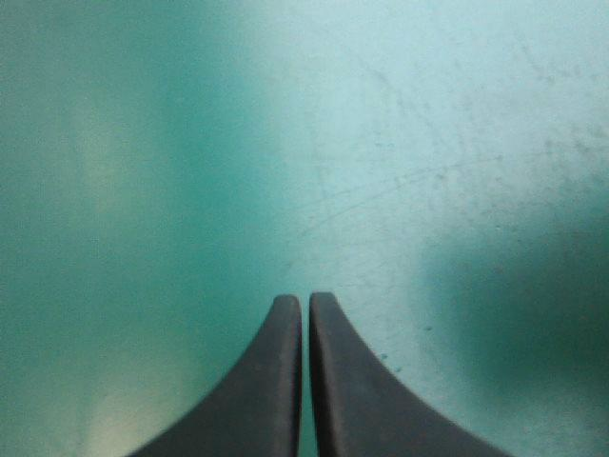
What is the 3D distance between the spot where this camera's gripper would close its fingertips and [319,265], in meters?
0.170

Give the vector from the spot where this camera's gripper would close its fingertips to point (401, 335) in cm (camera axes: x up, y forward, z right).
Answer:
(-4.5, 15.6, 5.7)

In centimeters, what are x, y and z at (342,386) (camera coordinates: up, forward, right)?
(-2.9, 7.6, 0.7)

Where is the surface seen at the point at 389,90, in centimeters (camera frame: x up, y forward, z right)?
(7.8, 32.4, 6.1)

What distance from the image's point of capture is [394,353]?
0.273m

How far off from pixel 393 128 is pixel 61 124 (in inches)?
9.11

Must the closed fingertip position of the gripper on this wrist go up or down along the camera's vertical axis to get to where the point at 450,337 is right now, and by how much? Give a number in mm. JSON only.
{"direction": "down", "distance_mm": 45}

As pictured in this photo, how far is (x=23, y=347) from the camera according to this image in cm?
28.5

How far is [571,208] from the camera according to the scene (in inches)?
11.43

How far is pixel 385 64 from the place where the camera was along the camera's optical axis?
330 mm

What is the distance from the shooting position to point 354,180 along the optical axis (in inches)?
12.00

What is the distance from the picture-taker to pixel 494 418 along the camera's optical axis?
262 mm

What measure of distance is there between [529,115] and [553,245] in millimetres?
87

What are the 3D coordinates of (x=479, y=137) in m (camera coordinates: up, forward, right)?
(0.044, 0.309, 0.116)

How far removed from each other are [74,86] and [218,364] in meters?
0.224

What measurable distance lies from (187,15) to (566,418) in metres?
0.359

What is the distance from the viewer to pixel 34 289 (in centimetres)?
29.6

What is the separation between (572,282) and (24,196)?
0.350 metres

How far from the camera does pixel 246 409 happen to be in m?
0.069

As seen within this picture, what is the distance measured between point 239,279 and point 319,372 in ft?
0.672

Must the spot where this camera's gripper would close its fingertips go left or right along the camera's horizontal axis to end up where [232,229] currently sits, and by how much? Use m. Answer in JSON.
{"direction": "left", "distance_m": 0.045}

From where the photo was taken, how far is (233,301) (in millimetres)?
287
